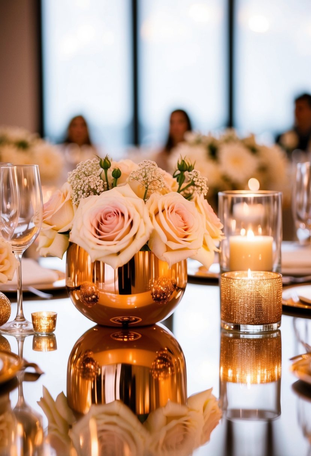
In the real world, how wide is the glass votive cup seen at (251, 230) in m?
~0.09 metres

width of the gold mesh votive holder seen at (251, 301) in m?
~0.08 metres

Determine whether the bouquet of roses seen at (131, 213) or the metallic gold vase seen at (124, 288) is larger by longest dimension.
the bouquet of roses

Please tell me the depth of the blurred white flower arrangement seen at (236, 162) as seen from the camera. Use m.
~2.64 metres

